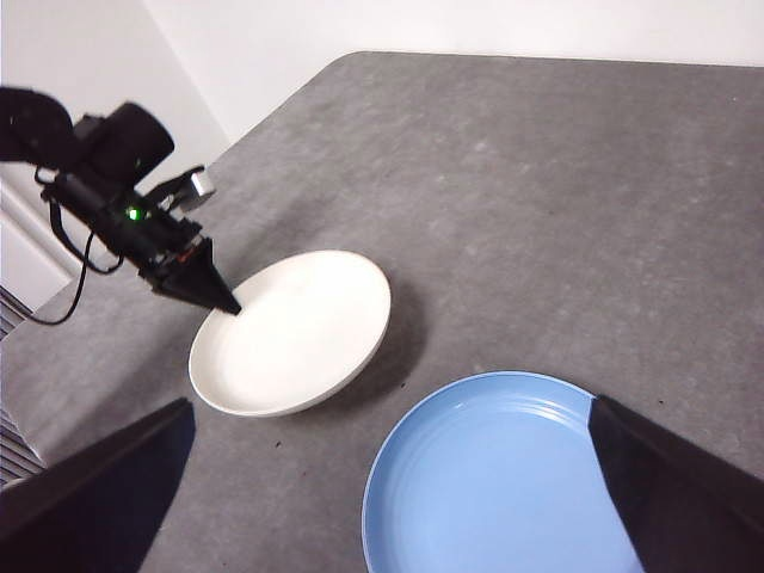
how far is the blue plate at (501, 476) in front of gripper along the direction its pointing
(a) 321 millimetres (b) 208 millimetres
(b) 208 millimetres
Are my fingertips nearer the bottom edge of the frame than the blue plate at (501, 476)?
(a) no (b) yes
(a) no
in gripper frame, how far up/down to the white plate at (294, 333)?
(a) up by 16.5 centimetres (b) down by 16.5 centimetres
(b) down by 16.5 centimetres
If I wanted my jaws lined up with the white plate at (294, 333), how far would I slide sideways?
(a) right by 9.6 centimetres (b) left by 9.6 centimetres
(b) left by 9.6 centimetres
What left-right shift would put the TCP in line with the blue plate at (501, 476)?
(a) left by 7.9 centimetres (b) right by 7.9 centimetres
(b) right by 7.9 centimetres
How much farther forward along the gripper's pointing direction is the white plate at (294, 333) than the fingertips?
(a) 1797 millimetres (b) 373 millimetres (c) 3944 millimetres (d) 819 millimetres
(b) 373 millimetres
